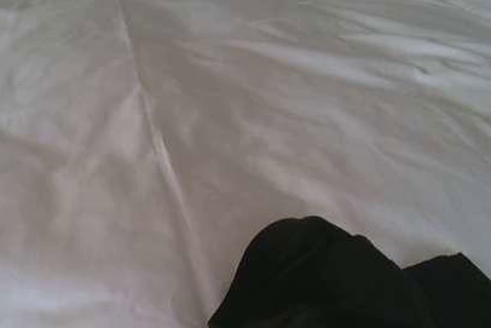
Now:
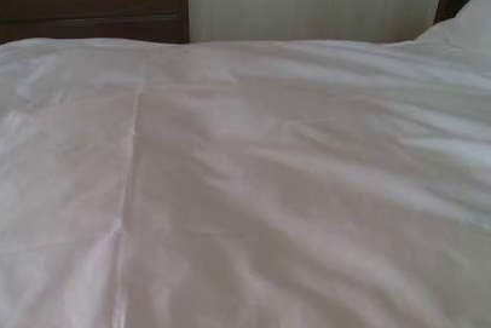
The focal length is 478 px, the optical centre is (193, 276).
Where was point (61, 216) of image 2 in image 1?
[87, 84]
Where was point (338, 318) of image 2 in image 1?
[310, 142]
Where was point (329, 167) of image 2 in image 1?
[290, 54]
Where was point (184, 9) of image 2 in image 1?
out of view
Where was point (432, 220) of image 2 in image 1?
[369, 88]
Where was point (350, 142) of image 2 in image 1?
[303, 36]
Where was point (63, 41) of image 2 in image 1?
out of view
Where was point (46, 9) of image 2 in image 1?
out of view
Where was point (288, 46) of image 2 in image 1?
out of view
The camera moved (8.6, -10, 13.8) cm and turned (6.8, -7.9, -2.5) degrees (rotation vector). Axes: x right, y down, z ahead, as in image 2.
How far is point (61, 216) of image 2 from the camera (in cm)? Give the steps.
Same point in image 1: (87, 84)
Lens distortion: small
With the camera's turn undone = (87, 84) rotated by (-6.8, 7.9, 2.5) degrees = (164, 147)
Parallax in x = 164 − 61 = 103 px
Pixels from centre = 164 − 193 = -29 px
Depth = (focal length × move right − pixels from centre × move ahead) / parallax = (478 × 8.6 − (-29) × 13.8) / 103 = (4110.8 − (-400.2)) / 103 = 4511 / 103 = 43.8 cm
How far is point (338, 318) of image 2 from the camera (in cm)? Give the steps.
Same point in image 1: (310, 142)
Lens distortion: small
With the camera's turn undone = (310, 142) rotated by (-6.8, 7.9, 2.5) degrees = (383, 204)
Parallax in y = 204 − 318 = -114 px
Pixels from centre = 204 − 276 = -72 px
Depth = (focal length × move down − pixels from centre × move ahead) / parallax = (478 × (-10) − (-72) × 13.8) / (-114) = (-4780 − (-993.6)) / (-114) = -3786.4 / (-114) = 33.2 cm
